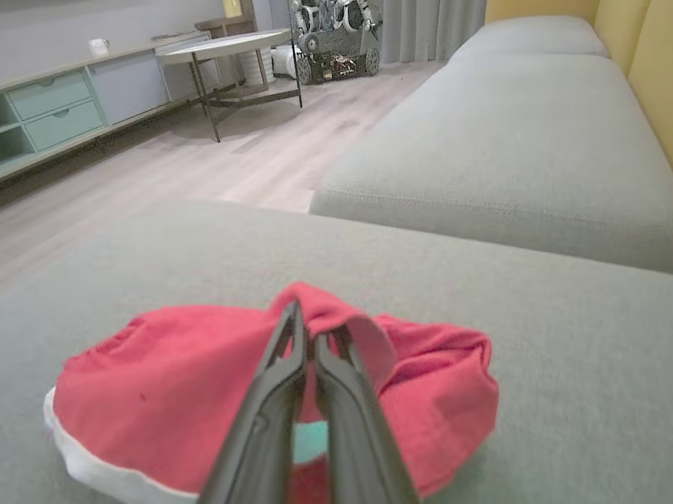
Operator: The spot at pixel <144, 114> vs the spot at pixel <486, 291>, which is nearer the lens?
Robot: spot at pixel <486, 291>
Operator: The spot at pixel <523, 223> is how far from the camera in centimetres? Digits only.
Robot: 53.3
Operator: Of the spot at pixel <1, 127> and the spot at pixel <510, 369>, which has the smaller depth?
Robot: spot at pixel <510, 369>
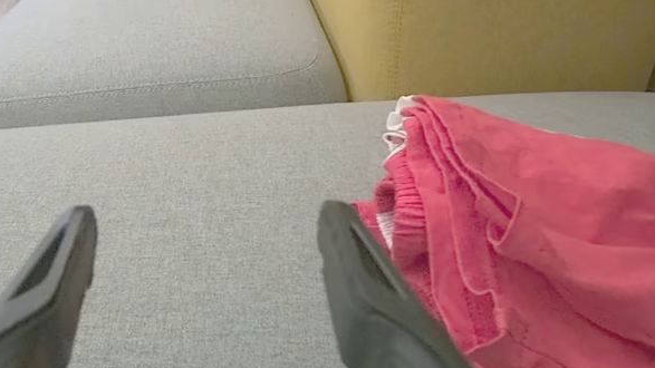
Operator: The spot at pixel <485, 254> vs the spot at pixel <383, 355>, which is nearer the lens?
Robot: spot at pixel <383, 355>
Operator: The spot at pixel <355, 329> is how far from the camera in centimetres? Digits only.
Robot: 8.8
Operator: Of the spot at pixel <135, 76> and the spot at pixel <259, 178>, which has the smaller depth?
Robot: spot at pixel <259, 178>
